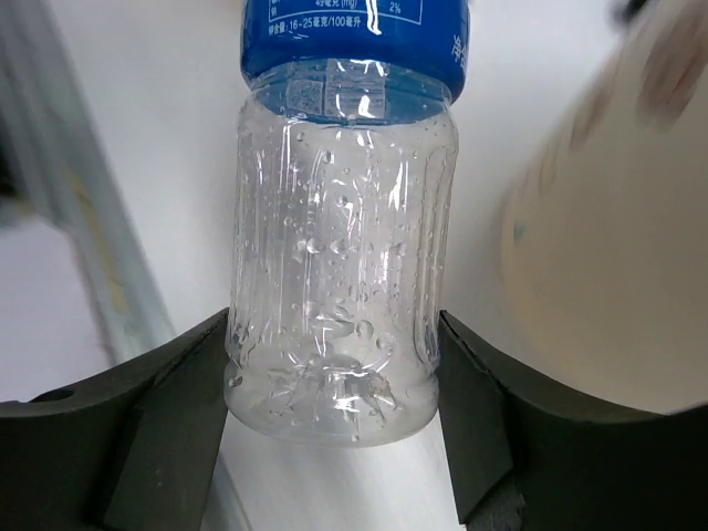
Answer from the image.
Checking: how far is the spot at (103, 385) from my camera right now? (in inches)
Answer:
3.2in
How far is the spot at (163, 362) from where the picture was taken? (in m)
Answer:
0.096m
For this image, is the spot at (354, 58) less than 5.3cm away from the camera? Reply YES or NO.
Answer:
NO
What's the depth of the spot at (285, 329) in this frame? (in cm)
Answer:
11.1cm
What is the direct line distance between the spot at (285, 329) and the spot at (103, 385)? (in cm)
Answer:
4.3cm
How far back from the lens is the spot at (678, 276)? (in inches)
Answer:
5.1in
